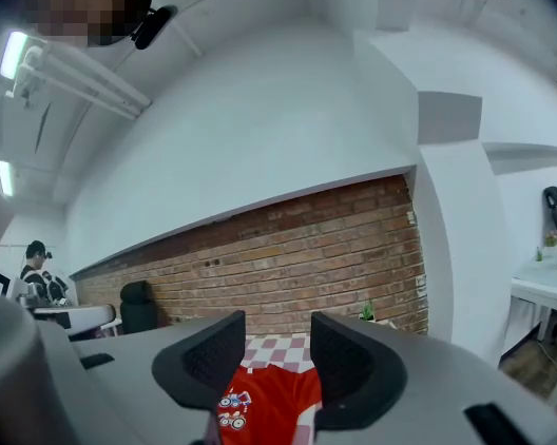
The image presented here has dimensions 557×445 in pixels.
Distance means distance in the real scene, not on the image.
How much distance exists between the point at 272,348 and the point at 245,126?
3.594ft

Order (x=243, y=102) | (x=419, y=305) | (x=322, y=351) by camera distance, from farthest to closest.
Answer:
1. (x=243, y=102)
2. (x=419, y=305)
3. (x=322, y=351)

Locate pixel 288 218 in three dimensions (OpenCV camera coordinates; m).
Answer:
(0.049, -0.018, 0.787)

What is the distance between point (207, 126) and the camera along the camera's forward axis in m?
0.833

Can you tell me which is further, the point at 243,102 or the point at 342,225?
the point at 243,102

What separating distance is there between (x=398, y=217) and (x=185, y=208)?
1.081m

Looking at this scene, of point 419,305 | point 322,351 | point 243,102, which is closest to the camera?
point 322,351

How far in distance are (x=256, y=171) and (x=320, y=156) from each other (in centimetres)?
28.4

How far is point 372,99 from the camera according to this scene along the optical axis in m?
0.611

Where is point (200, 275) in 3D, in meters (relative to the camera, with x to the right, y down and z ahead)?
(-0.474, 0.319, 0.882)

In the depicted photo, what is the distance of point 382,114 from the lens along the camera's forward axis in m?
0.593

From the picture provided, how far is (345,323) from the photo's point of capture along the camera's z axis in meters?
0.070

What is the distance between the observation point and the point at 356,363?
0.156ft

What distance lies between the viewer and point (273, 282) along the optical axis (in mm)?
766

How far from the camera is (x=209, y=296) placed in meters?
0.852

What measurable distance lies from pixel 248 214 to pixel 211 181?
25.4cm

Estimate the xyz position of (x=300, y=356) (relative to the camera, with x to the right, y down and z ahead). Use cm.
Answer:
(8.6, 53.1, 50.5)

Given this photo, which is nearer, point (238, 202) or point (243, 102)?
point (238, 202)

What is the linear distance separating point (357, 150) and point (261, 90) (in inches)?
25.14

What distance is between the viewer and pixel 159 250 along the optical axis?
100.2 centimetres

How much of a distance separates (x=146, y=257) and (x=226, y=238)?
812 millimetres

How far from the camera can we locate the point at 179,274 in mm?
929
